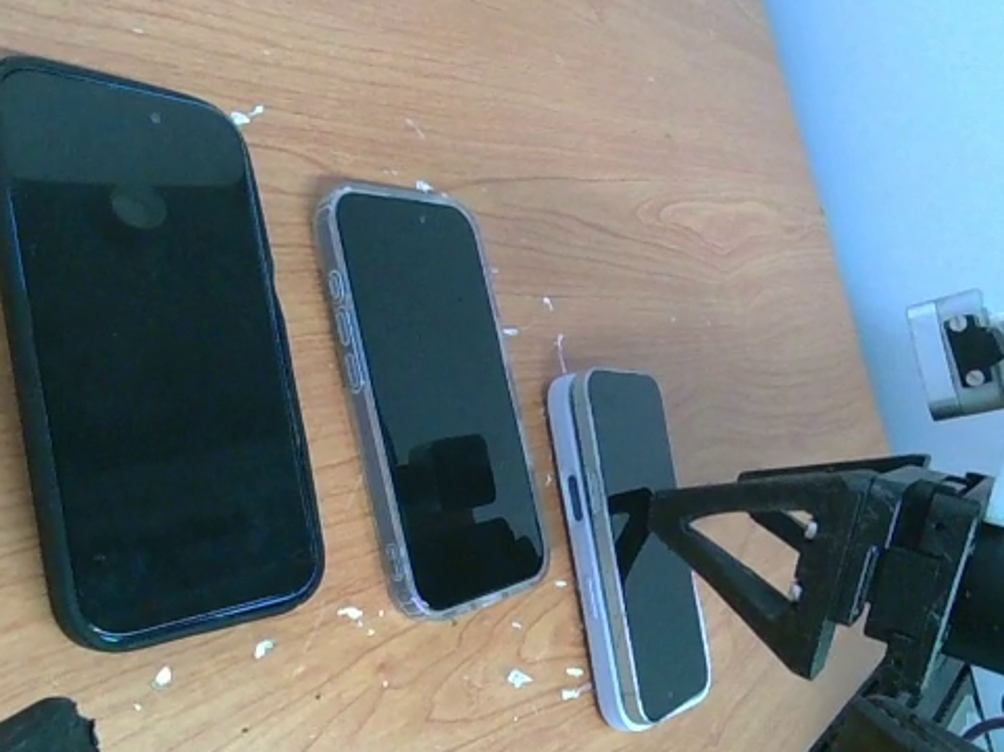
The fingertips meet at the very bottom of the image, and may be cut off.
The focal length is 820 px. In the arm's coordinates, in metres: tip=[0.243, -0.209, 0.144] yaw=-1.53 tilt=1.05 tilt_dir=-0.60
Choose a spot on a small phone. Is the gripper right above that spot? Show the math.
Small phone: pixel (609, 415)
Going straight down, the gripper lands at: (36, 737)
Error right in the picture ≈ 0.207 m
Error up in the picture ≈ 0.131 m
Picture right, in the arm's axes = (cos(yaw), sin(yaw)) = (cos(-1.53), sin(-1.53)) = (0.041, -0.999)
Picture up, in the arm's axes = (-sin(yaw), cos(yaw)) = (0.999, 0.041)
Move = error right × picture right + error up × picture up = 0.207 × (0.041, -0.999) + 0.131 × (0.999, 0.041) = (0.139, -0.201) m
Target = tip + move = (0.243, -0.209) + (0.139, -0.201) = (0.382, -0.410) m
Distance to move = √(0.139² + (-0.201)²) = 0.244 m
Lined up (within 0.02 m)? 0.244 ≥ 0.02, so no
